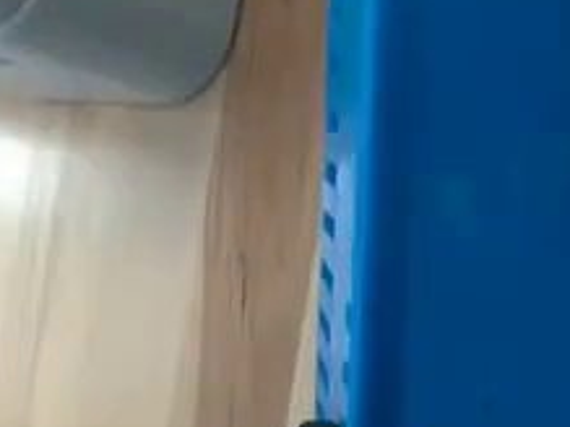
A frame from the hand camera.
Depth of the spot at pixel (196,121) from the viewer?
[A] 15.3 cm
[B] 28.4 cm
B
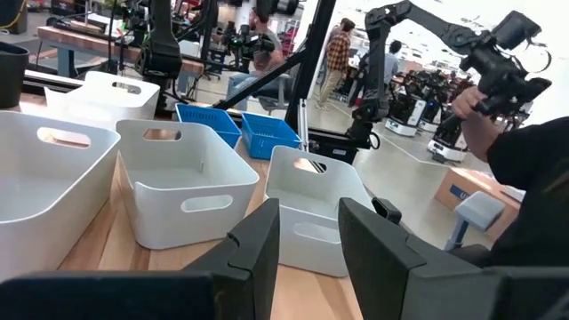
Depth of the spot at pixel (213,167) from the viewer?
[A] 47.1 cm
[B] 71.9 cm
A
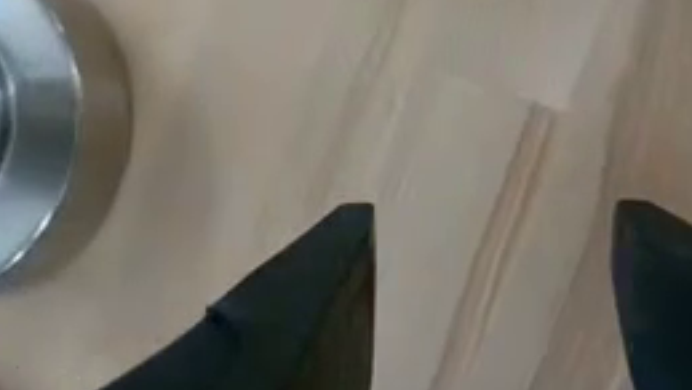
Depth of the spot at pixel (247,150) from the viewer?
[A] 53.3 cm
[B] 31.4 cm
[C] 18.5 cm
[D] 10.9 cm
B
